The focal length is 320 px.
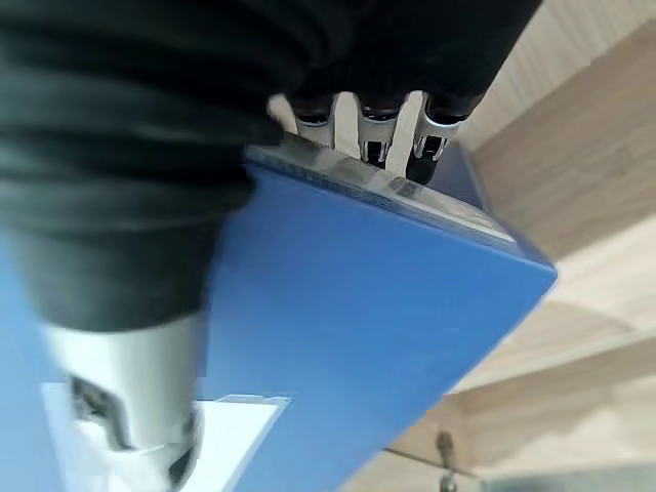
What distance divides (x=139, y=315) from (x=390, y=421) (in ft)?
0.457

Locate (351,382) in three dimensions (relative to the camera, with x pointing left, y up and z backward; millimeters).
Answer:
(-17, -54, -144)

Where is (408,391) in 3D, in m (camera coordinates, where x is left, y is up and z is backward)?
(-0.045, -0.062, -0.154)

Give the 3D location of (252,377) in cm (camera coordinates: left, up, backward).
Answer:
(2.4, -4.7, -13.1)

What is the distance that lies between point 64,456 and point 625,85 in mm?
597

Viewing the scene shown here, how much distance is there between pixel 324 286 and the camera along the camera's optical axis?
0.109m

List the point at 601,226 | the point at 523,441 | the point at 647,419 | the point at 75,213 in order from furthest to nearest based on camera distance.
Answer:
1. the point at 523,441
2. the point at 647,419
3. the point at 601,226
4. the point at 75,213

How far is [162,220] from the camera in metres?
0.073

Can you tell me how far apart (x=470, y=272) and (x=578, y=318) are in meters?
0.255

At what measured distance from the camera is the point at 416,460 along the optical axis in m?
0.553

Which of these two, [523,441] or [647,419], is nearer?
[647,419]

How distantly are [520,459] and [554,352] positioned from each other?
1.412 ft

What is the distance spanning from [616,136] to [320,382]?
426mm

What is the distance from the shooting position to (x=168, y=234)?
0.079 meters

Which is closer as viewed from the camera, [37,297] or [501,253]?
[37,297]

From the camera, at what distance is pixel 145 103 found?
5.5 centimetres

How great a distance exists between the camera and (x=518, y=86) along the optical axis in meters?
0.424

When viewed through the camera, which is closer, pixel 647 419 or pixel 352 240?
pixel 352 240

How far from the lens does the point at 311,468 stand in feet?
0.616

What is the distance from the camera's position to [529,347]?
1.008ft

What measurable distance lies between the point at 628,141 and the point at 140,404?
47.7cm

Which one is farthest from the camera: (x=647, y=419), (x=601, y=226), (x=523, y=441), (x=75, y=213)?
(x=523, y=441)

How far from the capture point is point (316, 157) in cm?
10.1
